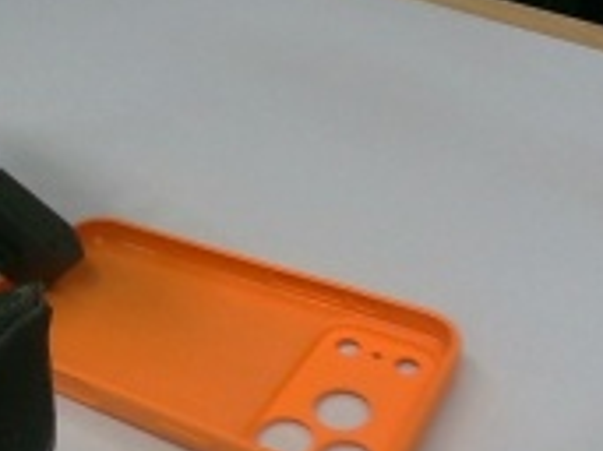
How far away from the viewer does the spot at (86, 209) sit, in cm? Its depth is about 31.8 cm.
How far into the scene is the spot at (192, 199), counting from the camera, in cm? Estimated at 32.4 cm.
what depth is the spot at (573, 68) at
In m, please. 0.440 m from the camera.
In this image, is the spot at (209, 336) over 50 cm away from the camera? no
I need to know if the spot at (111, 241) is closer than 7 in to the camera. no
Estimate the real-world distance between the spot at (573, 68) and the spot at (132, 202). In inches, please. Straight line: 10.4 in.
